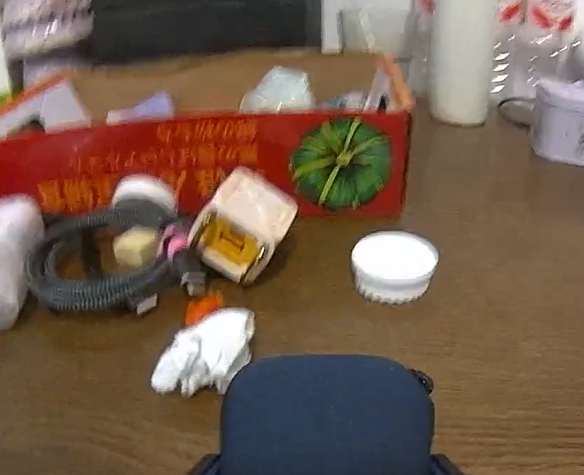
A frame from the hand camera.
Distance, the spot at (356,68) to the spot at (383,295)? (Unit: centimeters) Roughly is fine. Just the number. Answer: 29
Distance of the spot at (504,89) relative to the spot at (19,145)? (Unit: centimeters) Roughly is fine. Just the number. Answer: 51
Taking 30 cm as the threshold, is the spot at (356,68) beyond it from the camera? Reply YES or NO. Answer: YES.
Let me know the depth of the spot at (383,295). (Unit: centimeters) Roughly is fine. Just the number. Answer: 25
